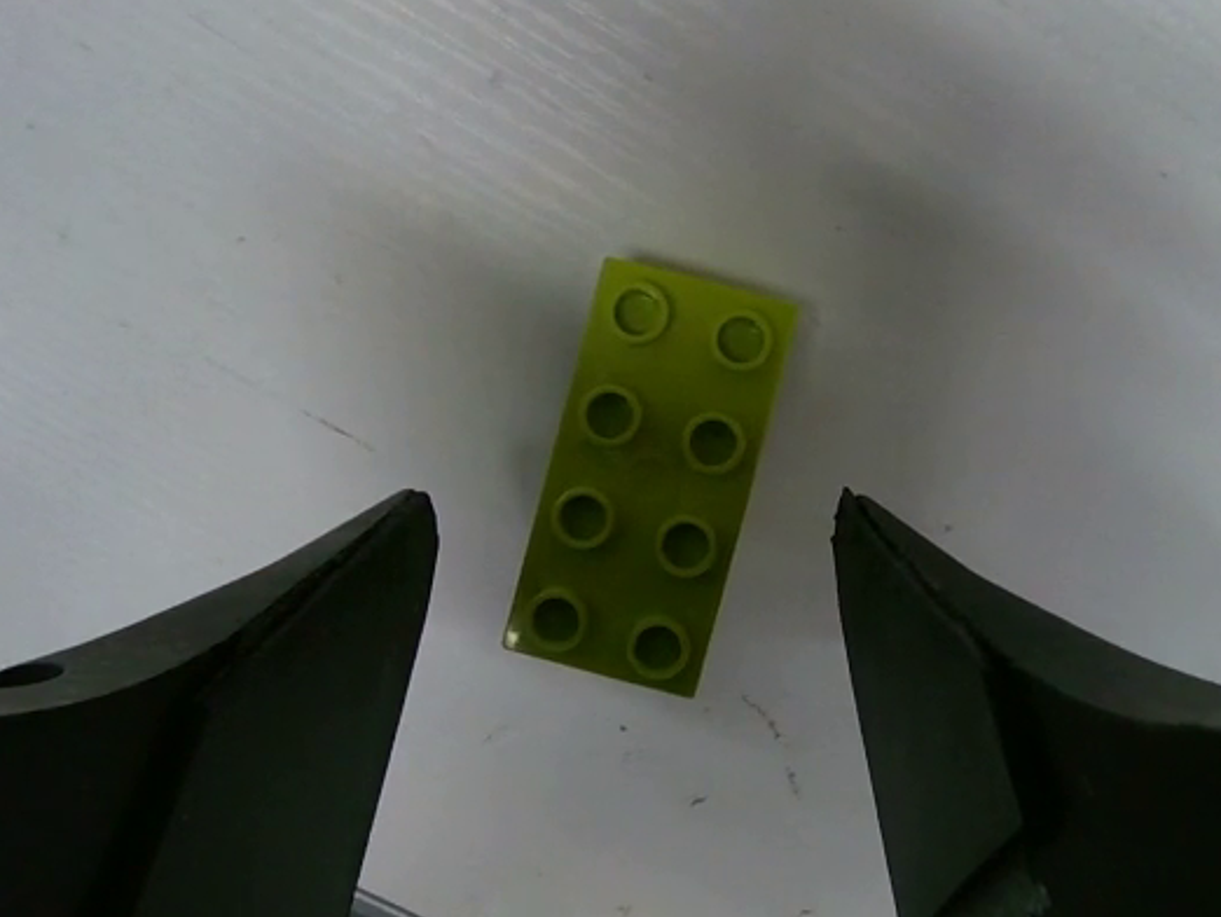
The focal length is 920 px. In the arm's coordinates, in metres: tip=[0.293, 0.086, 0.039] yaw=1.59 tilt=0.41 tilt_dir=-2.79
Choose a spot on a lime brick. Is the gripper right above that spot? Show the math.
Lime brick: at (658, 471)
Spot straight below the gripper: (633, 513)
Gap right in the image ≈ 0.005 m
Gap up in the image ≈ 0.011 m
Image right, in the arm's axes = (cos(yaw), sin(yaw)) = (cos(1.59), sin(1.59)) = (-0.019, 1.000)
Image up, in the arm's axes = (-sin(yaw), cos(yaw)) = (-1.000, -0.019)
Move = gap right × image right + gap up × image up = 0.005 × (-0.019, 1.000) + 0.011 × (-1.000, -0.019) = (-0.011, 0.005) m
Target = tip + move = (0.293, 0.086) + (-0.011, 0.005) = (0.282, 0.091) m
Length of the move = √((-0.011)² + 0.005²) = 0.012 m
Lined up (within 0.02 m)? 0.012 < 0.02, so yes
